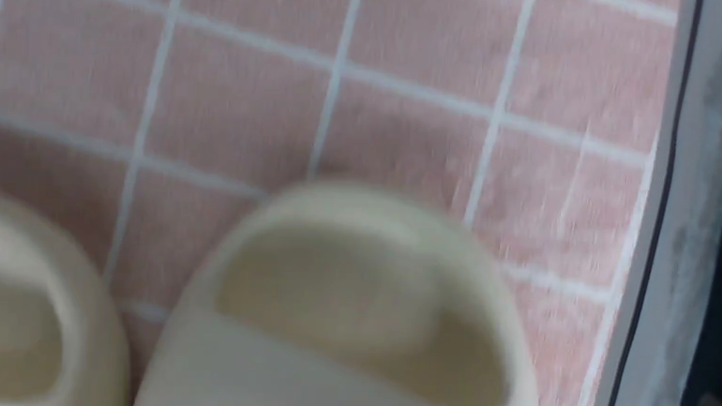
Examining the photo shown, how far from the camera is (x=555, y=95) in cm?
25.7

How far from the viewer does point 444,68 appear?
257mm

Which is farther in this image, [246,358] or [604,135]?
[604,135]

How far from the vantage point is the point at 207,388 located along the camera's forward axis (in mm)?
192

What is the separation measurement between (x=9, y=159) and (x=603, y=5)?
0.601ft

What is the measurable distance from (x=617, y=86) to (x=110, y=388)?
17.2 cm

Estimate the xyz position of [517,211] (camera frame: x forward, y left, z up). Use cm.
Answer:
(25.6, -4.8, -0.3)

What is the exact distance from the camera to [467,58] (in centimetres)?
25.7

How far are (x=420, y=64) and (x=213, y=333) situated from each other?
106 mm

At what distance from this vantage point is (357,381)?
0.20m

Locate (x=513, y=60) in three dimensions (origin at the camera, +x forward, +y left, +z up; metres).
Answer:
(0.257, -0.046, 0.043)

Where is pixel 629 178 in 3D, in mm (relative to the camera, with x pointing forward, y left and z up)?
(257, -82, 8)

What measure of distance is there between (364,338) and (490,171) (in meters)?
0.07

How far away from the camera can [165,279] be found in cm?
25.9

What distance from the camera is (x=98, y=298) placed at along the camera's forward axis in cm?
24.4

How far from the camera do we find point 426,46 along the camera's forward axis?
25.8cm

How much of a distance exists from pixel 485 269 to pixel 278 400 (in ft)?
0.23

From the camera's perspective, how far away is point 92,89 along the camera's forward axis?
26.1 centimetres

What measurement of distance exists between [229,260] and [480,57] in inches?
3.82

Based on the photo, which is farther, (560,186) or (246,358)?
(560,186)

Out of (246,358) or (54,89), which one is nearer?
(246,358)
